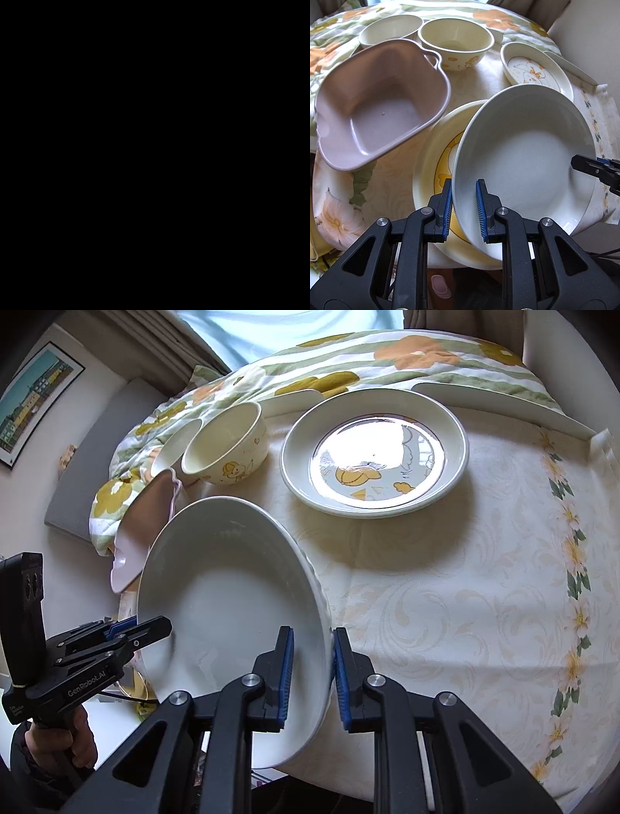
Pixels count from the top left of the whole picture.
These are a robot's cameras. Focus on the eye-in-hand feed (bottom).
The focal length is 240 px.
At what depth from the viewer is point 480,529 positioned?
15.7 centimetres

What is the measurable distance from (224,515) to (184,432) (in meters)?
0.311

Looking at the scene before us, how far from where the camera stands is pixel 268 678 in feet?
0.252

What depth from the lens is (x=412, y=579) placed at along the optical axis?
17.1 centimetres

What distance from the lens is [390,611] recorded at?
171mm

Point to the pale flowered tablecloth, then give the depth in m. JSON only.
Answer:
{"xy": [465, 601], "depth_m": 0.150}

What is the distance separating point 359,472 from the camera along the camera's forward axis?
0.212 m

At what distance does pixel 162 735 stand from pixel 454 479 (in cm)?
21.9

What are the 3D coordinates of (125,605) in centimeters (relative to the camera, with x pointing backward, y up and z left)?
(-30.1, -5.2, 30.0)

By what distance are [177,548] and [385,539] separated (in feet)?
0.539

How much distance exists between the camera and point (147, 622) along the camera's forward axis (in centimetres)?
15.0

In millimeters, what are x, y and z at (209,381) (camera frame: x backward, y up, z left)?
(-1056, 1235, 636)

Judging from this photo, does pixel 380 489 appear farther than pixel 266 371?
No

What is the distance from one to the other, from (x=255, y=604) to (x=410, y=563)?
0.120 metres

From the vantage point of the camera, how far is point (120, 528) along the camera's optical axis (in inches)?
10.84

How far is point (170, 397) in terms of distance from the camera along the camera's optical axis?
110.8 centimetres

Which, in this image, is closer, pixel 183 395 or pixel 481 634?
pixel 481 634

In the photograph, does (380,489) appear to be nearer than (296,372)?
Yes
